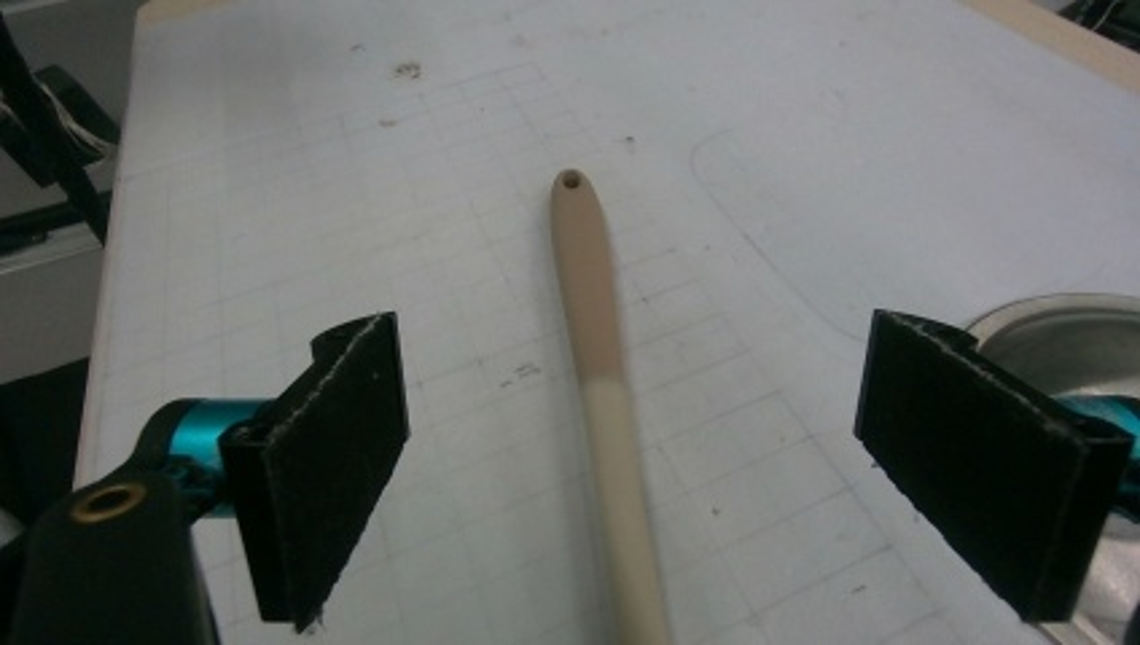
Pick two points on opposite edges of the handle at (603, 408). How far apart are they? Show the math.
Actual size ≈ 1.8 cm
Opposite edges: (583, 412), (633, 404)
Size in pixels = √((633 − 583)² + (412 − 404)²) = 51 px
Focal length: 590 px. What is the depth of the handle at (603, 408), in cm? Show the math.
Distance from the camera = focal length × actual size / size in pixels = 590 × 1.8 / 51 = 20.8 cm
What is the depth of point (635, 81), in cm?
33.7
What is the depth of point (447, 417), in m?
0.21
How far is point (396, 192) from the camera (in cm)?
29.1
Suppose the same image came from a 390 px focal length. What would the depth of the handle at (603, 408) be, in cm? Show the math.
Distance from the camera = focal length × actual size / size in pixels = 390 × 1.8 / 51 = 13.8 cm
